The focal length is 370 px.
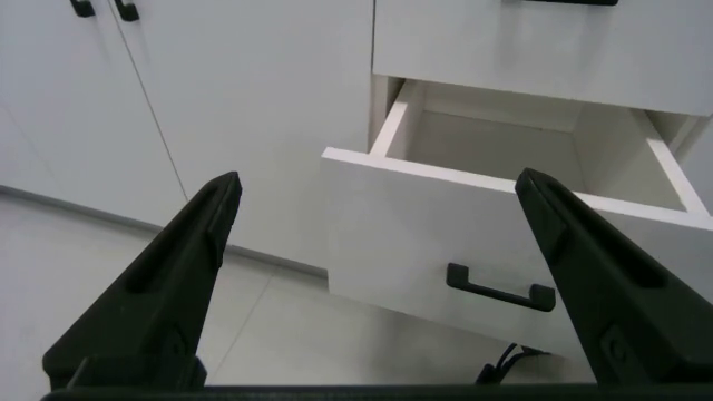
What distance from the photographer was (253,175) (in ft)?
2.071

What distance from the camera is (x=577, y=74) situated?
0.399 meters

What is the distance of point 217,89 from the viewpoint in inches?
21.42

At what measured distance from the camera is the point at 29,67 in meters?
0.634

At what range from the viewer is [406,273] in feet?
1.312

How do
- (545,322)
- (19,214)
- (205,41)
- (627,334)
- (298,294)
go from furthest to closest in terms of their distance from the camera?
(19,214)
(298,294)
(205,41)
(545,322)
(627,334)

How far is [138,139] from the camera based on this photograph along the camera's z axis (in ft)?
2.176

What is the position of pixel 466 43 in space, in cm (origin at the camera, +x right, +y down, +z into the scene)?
(12.5, -18.1, 41.0)

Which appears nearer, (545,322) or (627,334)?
(627,334)

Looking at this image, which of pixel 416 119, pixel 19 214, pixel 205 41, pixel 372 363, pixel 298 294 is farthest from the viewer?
pixel 19 214

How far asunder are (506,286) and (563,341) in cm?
10.5

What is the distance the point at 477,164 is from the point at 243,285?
55.5 cm

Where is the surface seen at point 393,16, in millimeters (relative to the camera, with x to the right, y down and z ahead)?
(44, -214, 414)

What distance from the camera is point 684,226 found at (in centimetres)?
27.5

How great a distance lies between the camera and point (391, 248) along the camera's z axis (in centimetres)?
38.1

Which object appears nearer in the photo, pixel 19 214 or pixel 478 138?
pixel 478 138

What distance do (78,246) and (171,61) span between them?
2.062 ft

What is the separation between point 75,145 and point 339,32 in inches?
24.36

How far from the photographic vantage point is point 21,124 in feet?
2.428

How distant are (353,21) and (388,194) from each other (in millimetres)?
228

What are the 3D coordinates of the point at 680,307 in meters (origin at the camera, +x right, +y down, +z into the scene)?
(0.065, 0.021, 0.074)

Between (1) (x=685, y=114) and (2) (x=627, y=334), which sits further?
(1) (x=685, y=114)

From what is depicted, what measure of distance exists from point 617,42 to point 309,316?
66.6cm
